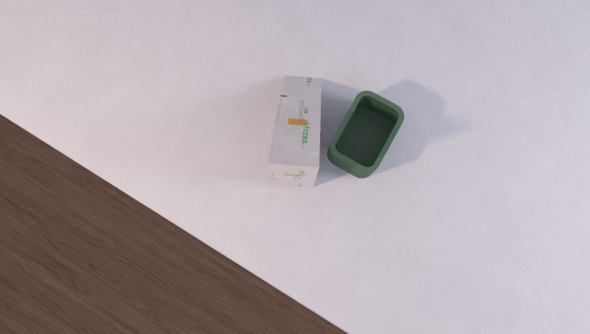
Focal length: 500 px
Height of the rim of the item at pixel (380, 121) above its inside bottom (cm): 4.3 centimetres
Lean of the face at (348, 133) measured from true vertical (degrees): 90°
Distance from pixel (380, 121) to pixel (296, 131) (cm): 14.7 centimetres
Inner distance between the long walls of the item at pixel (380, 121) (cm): 4.8 centimetres
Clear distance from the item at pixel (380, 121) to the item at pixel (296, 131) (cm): 1.4 centimetres
